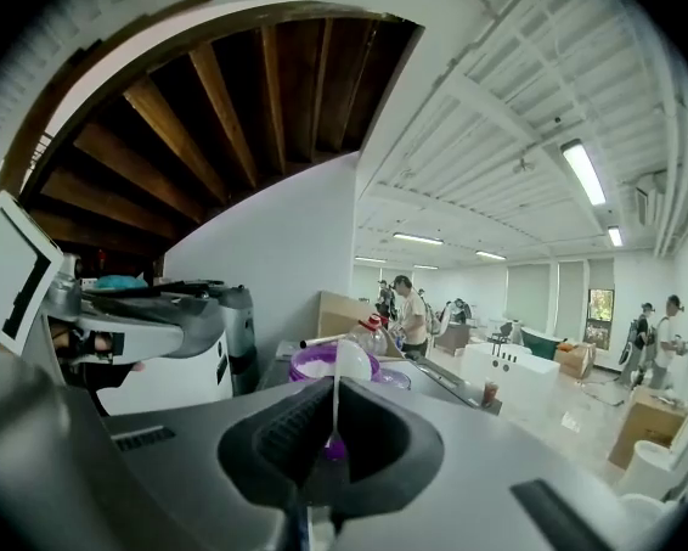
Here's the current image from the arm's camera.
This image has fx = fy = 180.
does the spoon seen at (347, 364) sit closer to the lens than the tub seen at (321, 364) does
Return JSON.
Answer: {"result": true}
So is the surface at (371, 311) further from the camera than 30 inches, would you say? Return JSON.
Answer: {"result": true}
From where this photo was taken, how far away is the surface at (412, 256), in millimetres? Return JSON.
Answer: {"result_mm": 5034}
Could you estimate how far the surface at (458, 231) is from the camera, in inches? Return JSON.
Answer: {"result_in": 141.0}
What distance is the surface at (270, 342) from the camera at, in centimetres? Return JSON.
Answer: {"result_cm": 147.6}
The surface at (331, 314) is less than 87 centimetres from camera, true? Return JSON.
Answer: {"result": false}
